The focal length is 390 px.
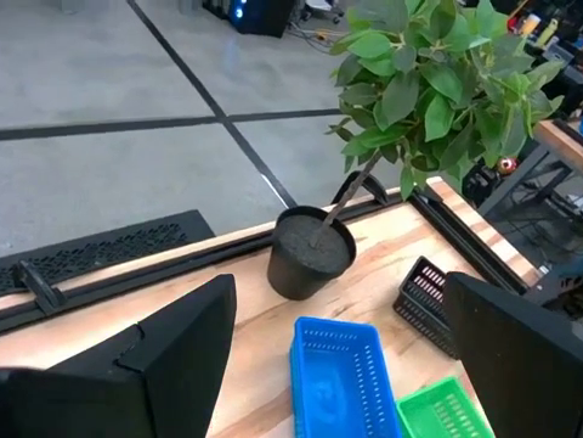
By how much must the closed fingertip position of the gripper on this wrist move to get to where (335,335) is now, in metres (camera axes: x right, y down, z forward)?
(0.044, 0.130, 0.398)

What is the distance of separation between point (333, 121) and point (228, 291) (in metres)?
2.924

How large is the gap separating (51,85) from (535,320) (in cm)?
246.7

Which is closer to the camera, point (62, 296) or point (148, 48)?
point (62, 296)

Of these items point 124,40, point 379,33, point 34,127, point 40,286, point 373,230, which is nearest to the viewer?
point 379,33

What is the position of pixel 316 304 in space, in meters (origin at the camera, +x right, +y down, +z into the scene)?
(0.037, 0.127, 0.584)

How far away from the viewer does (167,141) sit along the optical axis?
2076mm

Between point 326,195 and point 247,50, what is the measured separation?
168.5 cm

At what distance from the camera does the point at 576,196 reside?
277.5 centimetres

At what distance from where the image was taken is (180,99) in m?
2.396

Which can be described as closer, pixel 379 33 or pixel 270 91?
pixel 379 33

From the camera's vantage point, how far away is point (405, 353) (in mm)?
580

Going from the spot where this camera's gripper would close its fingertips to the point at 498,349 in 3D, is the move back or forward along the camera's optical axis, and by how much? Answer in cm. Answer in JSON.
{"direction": "back", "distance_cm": 2.9}

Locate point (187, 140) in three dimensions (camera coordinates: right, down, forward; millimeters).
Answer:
(-559, -423, 2146)

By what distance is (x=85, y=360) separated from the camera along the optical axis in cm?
6.1

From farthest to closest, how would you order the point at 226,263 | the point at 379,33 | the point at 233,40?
the point at 233,40, the point at 226,263, the point at 379,33

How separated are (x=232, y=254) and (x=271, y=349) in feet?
0.494

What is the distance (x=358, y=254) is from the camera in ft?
2.276

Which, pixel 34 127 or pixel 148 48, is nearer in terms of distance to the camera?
pixel 34 127

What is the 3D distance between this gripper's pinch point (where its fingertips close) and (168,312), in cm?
4.8

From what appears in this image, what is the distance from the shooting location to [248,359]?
0.487 metres

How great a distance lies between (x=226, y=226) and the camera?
5.927ft

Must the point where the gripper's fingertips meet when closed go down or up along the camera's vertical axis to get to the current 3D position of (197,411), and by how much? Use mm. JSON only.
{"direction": "down", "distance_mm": 18}

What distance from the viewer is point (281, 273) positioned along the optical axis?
542 millimetres

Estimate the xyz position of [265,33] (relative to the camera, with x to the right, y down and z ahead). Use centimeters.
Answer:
(-23.1, -165.3, 352.3)

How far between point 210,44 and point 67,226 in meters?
2.077

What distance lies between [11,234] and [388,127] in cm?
153.1
